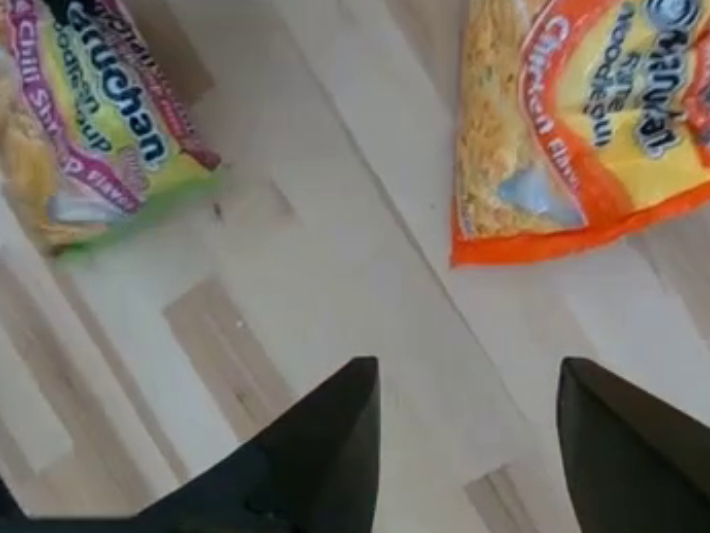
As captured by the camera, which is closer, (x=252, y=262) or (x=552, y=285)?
(x=552, y=285)

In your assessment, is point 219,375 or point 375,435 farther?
point 219,375

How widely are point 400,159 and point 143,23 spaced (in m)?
0.144

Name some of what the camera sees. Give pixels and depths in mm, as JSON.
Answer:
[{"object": "orange packet", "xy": [597, 73], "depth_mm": 239}]

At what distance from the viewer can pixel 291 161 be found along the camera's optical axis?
1.053 feet

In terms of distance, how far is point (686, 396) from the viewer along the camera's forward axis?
28.5 cm

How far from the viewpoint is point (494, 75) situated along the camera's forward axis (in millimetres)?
257

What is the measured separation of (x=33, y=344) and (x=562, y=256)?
0.282 m

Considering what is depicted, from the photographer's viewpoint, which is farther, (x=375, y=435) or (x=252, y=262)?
(x=252, y=262)

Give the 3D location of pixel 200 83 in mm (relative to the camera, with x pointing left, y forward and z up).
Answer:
(74, 329, 88)

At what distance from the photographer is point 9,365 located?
37.7cm

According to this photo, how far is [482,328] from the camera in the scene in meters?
0.306

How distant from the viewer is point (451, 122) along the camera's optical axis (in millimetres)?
299

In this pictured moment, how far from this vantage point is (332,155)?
1.035 feet

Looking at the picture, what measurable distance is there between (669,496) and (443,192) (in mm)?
245

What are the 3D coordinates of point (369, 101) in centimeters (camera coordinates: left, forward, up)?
(-0.7, 30.8, 7.6)

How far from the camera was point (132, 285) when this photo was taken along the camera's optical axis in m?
0.352

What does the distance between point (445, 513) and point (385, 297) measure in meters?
0.111
